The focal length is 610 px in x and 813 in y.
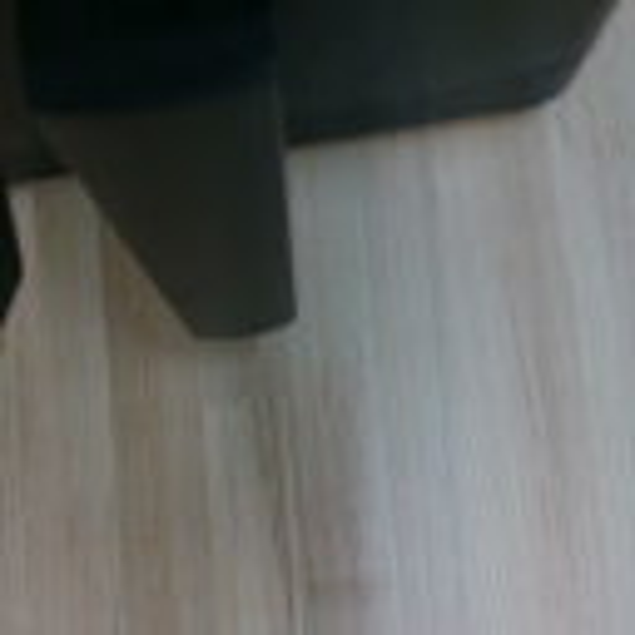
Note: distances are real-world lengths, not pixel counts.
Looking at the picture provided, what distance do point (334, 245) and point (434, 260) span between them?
37mm

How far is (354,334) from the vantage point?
0.223 meters

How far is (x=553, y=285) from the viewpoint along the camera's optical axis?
22.4cm

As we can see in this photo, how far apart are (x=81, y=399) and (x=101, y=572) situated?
0.046 m

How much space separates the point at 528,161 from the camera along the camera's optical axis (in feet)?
0.751

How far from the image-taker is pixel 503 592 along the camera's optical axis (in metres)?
0.213

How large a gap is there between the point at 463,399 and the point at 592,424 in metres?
0.045

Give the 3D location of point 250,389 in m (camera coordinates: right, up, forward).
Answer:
(-0.025, -0.020, 0.222)

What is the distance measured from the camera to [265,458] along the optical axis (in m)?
0.219

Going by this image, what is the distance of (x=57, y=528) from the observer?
218mm

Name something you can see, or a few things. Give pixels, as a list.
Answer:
- air fryer [349, 52]

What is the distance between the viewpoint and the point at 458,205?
227 millimetres

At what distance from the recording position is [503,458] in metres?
0.218

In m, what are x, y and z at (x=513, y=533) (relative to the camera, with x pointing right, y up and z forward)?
(0.068, -0.057, 0.215)

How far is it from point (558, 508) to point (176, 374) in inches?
5.51
